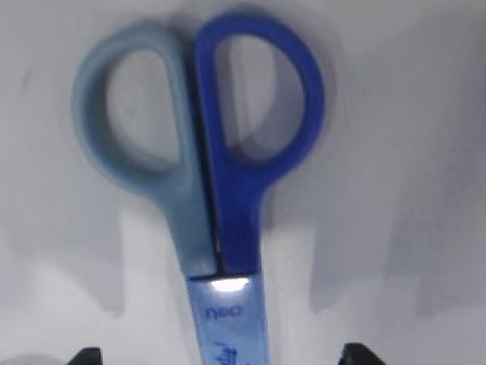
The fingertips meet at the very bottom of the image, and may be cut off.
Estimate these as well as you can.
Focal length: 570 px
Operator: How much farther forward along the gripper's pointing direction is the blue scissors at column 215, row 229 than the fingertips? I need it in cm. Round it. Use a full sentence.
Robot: The forward distance from the fingertips along the tool axis to the blue scissors at column 215, row 229 is 2 cm.
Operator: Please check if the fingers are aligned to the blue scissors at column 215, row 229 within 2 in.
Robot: yes
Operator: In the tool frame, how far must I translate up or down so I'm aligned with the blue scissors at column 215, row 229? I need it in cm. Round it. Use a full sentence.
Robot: The up/down offset of the blue scissors at column 215, row 229 from the tool axis, in the gripper's own frame, is 2 cm up.
